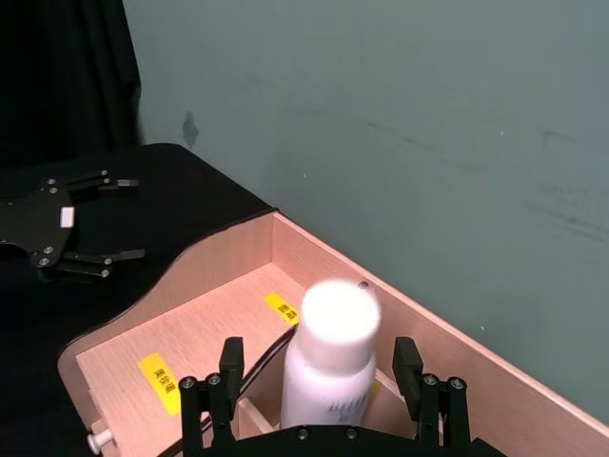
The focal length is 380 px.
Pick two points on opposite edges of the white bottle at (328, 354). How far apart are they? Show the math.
Real size ~ 4.1 cm
Edges: (287, 351), (375, 359)
Size in pixels = sqrt((375 - 287)**2 + (359 - 351)**2) = 88 px
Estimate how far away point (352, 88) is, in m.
0.419
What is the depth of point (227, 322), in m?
0.287
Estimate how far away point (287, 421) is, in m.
0.192
